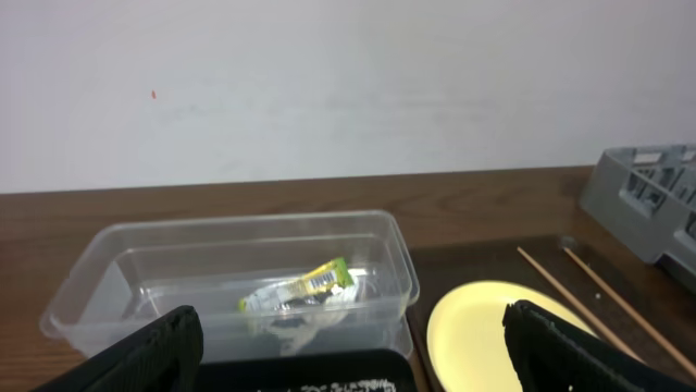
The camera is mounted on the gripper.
how far in front of the tool tip is the green-and-yellow wrapper at pixel <299, 288>, along the approach
Roughly is fine. Say it as you would aloud.
=> nine inches
how much left or right till im lined up with the green-and-yellow wrapper at pixel <299, 288>
Roughly is fine. Say it as you would aloud.
=> left by two inches
